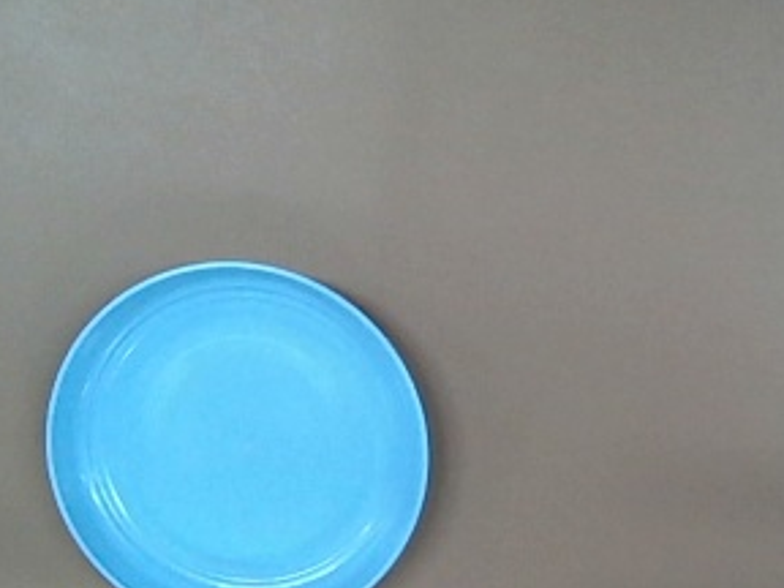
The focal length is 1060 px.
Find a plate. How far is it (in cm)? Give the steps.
Pixel: (235, 428)
Edges: (47, 447), (428, 447)
Size in the image = 428 - 47 = 381 px
Real size ~ 19.9 cm
Depth = focal length * real size / size in the image = 1060 * 19.9 / 381 = 55.4 cm
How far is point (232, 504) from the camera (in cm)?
56.4
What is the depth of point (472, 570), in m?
0.57
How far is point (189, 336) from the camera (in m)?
0.55
